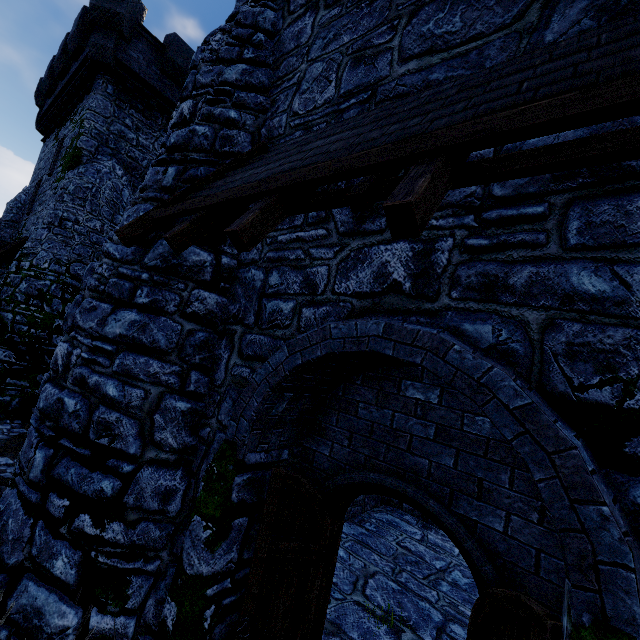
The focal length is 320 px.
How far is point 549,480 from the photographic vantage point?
1845 mm

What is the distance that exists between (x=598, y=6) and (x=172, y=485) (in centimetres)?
588

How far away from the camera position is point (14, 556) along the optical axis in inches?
142

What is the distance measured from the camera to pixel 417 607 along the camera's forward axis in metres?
5.82

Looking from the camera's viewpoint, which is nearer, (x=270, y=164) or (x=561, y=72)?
(x=561, y=72)

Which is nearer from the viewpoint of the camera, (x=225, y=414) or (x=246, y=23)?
(x=225, y=414)

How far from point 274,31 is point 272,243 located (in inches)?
153

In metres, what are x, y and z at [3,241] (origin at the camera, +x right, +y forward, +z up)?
(-16.97, 17.16, 4.21)

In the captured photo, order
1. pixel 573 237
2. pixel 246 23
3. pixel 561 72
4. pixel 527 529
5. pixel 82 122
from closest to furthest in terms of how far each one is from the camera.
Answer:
pixel 561 72, pixel 573 237, pixel 527 529, pixel 246 23, pixel 82 122

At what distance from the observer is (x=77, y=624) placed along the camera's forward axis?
3.28m

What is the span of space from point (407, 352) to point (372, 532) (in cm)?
771

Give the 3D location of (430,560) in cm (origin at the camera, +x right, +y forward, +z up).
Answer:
(258, 747, -562)

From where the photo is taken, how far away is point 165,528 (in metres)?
3.66

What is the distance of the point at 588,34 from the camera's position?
2.15m

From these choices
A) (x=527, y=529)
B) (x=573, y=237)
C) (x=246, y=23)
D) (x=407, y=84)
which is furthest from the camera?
(x=246, y=23)

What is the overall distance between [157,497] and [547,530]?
3923 millimetres

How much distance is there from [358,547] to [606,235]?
7.92 meters

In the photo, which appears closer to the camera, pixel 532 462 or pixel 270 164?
pixel 532 462

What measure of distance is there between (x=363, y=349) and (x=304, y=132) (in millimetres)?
3047

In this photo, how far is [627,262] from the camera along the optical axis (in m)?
1.93

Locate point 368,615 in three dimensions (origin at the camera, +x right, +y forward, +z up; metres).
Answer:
(0.81, 5.37, -4.96)

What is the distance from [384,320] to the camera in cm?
273

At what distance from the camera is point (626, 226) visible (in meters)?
1.97
